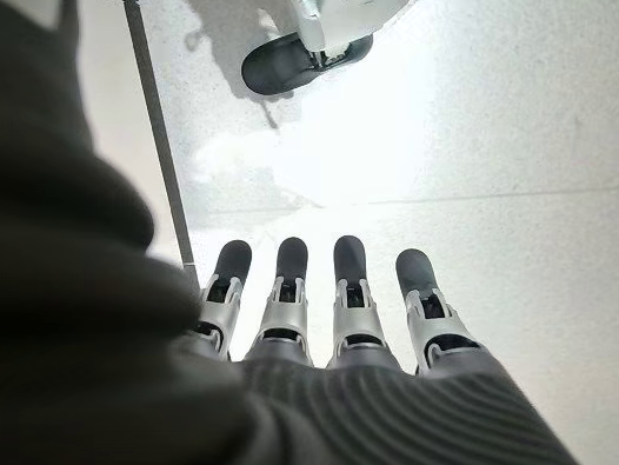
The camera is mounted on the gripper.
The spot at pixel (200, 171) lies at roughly 20.5 in from the camera.
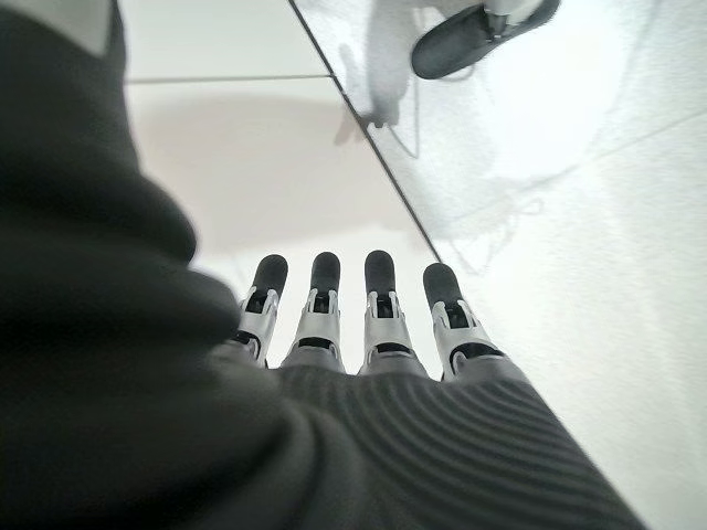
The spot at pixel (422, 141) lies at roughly 19.1 in from the camera.
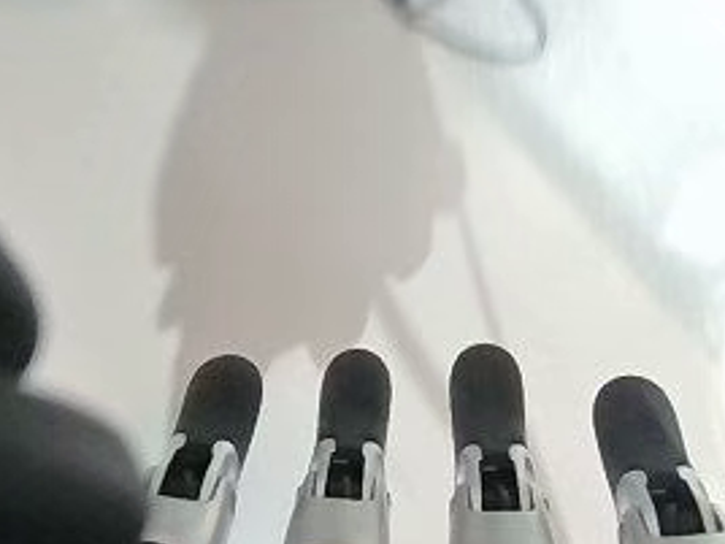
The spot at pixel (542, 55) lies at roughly 19.8 in from the camera.
